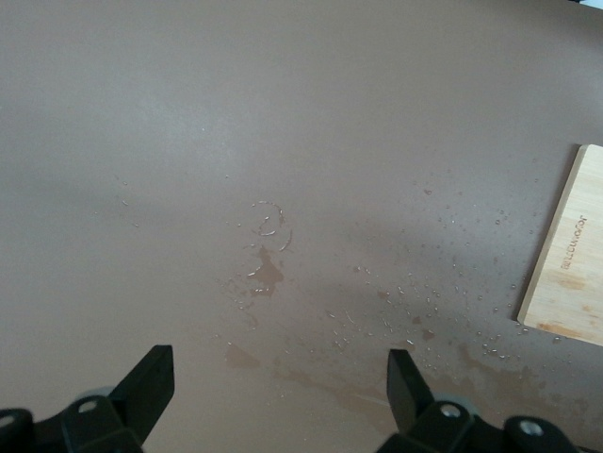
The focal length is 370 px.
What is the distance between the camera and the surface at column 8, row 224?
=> 48.6cm.
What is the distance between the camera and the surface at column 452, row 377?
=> 50.0cm.
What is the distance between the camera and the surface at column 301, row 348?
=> 49.9cm.
